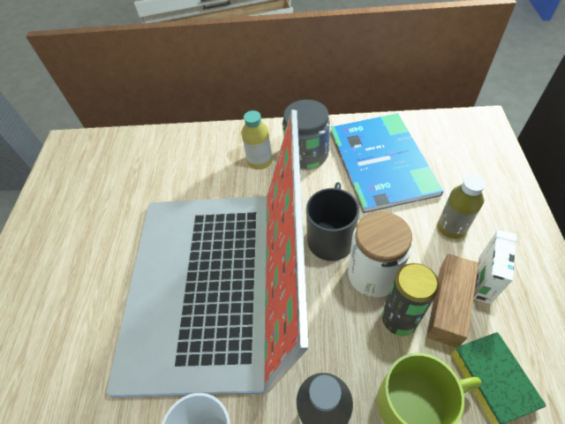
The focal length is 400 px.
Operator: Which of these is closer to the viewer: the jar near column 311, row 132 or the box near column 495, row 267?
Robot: The box.
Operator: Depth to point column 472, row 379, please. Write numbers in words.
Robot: Four hundred seventy-nine millimetres.
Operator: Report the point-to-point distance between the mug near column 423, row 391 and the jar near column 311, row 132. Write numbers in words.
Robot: Four hundred forty millimetres.
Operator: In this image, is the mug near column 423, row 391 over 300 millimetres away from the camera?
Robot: Yep.
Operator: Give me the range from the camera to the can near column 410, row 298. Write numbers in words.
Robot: Four hundred eighty millimetres.
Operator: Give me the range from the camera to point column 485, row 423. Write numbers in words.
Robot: Five hundred thirteen millimetres.
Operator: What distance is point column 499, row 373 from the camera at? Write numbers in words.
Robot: Five hundred eighteen millimetres.
